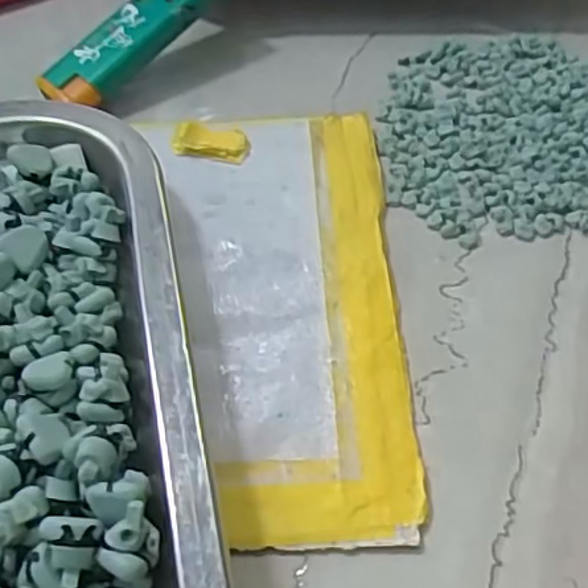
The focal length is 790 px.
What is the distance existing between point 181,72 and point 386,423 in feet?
0.542

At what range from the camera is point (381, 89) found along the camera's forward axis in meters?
0.294

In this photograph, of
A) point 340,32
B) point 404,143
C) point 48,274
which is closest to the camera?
point 48,274

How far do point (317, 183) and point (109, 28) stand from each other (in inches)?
3.87

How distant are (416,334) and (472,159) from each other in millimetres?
76

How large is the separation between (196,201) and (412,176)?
0.234 ft

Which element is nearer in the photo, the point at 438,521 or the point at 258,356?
the point at 438,521

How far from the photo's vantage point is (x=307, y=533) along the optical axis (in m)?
0.183

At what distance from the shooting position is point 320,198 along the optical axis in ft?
0.822

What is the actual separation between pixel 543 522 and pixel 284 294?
0.094m

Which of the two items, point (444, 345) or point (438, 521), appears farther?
point (444, 345)

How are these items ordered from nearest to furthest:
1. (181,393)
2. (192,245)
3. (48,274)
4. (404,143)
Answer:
(181,393), (48,274), (192,245), (404,143)

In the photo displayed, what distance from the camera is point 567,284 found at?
0.775ft

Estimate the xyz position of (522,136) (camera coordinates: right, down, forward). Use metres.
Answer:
(0.079, -0.054, 0.275)

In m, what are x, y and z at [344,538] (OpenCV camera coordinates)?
(0.012, 0.058, 0.182)

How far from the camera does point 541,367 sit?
0.709ft

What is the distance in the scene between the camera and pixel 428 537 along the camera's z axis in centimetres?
18.4

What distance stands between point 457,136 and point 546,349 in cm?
8.8

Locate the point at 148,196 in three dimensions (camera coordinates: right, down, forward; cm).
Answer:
(-4.0, -2.7, 22.3)

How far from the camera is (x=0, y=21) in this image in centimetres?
32.7

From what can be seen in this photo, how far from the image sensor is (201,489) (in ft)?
0.549

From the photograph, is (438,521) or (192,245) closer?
(438,521)

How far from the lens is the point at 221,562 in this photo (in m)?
0.158
